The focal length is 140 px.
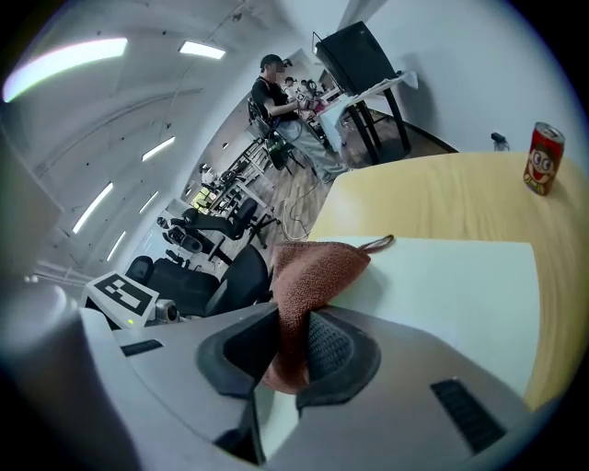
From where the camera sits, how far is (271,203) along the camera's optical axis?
2571 millimetres

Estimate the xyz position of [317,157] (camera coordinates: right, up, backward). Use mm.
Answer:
(278, 830, -1426)

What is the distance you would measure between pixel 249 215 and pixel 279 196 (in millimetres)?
958

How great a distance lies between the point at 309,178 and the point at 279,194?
2.308 feet

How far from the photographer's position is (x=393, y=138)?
1.33 m

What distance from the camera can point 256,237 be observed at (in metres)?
2.16

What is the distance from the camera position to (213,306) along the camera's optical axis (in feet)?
1.96

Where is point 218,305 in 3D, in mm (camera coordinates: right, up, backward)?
(-372, -369, -598)

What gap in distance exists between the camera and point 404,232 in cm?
16.8

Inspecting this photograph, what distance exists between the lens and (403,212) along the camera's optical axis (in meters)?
0.18

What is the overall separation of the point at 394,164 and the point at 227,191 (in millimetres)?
2640

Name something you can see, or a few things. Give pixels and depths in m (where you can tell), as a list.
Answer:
- person (277,93)
- sheet (443,275)
- cloth (311,265): 0.099 m

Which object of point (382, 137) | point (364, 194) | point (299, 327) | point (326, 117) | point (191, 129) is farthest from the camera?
point (191, 129)

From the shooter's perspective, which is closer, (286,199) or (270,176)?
(286,199)

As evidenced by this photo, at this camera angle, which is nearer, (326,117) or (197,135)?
(326,117)

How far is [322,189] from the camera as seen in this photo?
5.677 feet

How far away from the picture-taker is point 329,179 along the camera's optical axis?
170.0cm

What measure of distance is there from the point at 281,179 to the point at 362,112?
6.849 ft
